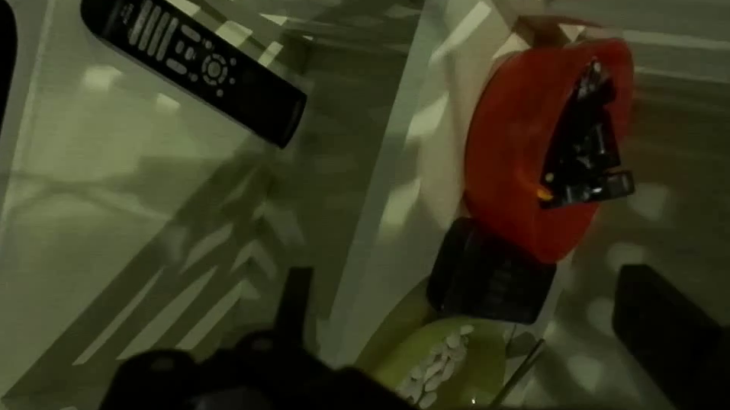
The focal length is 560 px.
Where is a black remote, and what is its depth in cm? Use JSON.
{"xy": [130, 17], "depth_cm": 41.5}
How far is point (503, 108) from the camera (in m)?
0.269
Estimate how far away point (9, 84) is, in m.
0.430
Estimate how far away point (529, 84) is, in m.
0.265
